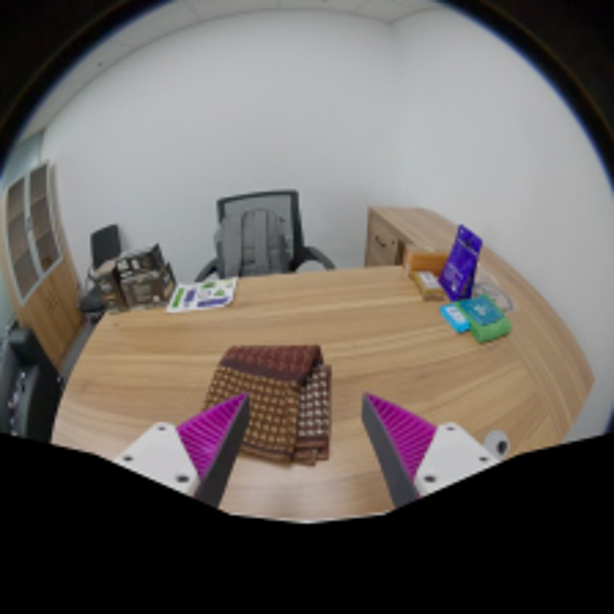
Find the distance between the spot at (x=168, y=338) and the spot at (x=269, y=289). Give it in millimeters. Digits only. 293
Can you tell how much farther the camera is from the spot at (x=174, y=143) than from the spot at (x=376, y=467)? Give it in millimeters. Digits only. 898
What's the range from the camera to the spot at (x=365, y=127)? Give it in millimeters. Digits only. 1321
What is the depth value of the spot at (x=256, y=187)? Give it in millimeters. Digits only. 1490
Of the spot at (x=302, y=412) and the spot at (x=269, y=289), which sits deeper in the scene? spot at (x=269, y=289)
